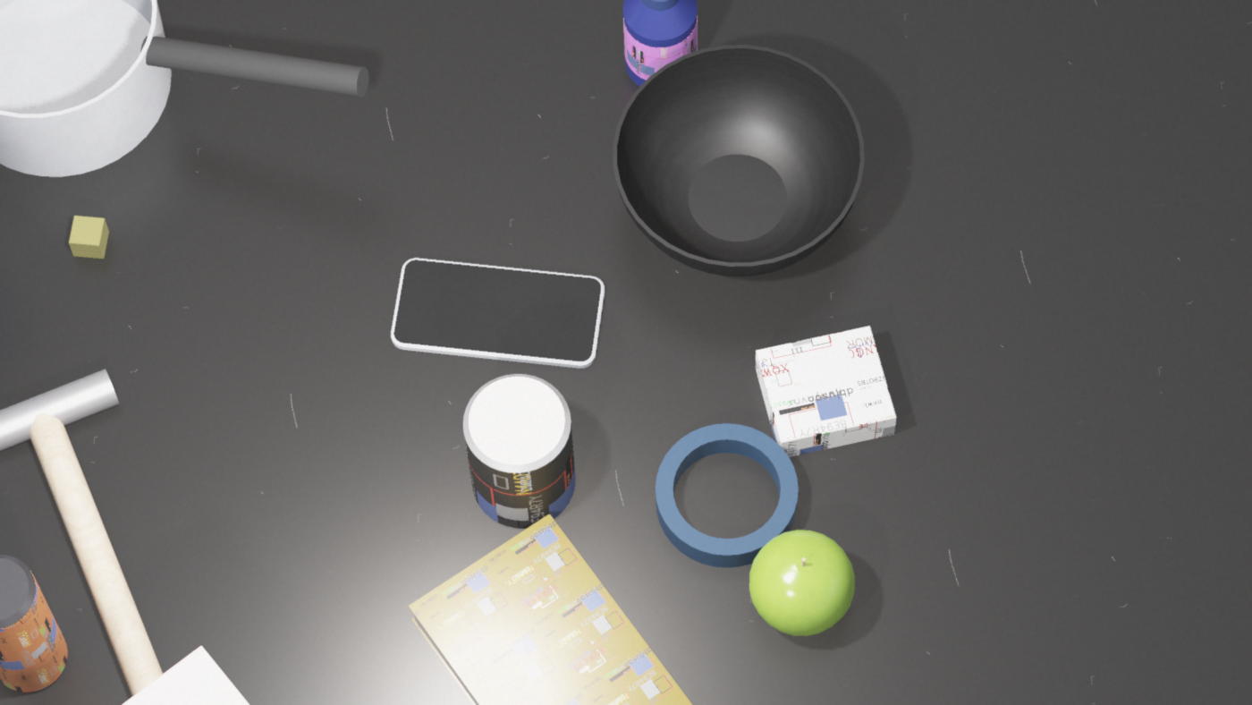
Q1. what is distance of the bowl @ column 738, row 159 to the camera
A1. About 253cm from the camera.

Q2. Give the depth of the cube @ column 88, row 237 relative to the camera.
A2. Around 249cm.

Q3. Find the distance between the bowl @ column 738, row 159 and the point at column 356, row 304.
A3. The distance is about 30cm.

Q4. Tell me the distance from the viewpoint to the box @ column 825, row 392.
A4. About 242cm.

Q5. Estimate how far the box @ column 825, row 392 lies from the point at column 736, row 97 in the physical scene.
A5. It comes to 25cm.

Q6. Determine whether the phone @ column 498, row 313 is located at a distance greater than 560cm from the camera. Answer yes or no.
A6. no

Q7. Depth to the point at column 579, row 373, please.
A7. The point at column 579, row 373 sits about 246cm away.

